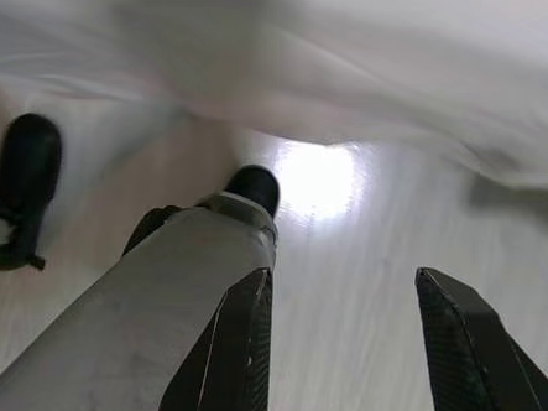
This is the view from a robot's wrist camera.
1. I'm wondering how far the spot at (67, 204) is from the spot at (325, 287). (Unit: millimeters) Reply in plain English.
distance from the spot at (325, 287) to the spot at (67, 204) is roughly 339 mm
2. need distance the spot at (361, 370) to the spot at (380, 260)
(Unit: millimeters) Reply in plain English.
Measured in 3D, the distance from the spot at (361, 370) to the spot at (380, 260) is 152 mm.
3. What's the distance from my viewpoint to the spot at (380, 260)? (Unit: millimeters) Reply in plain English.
The scene depth at the spot at (380, 260) is 647 mm.
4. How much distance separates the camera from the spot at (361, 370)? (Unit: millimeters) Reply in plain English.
From the lens, the spot at (361, 370) is about 662 mm away.
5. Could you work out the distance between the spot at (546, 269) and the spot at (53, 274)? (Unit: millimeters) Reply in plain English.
From the spot at (546, 269) to the spot at (53, 274) it is 639 mm.
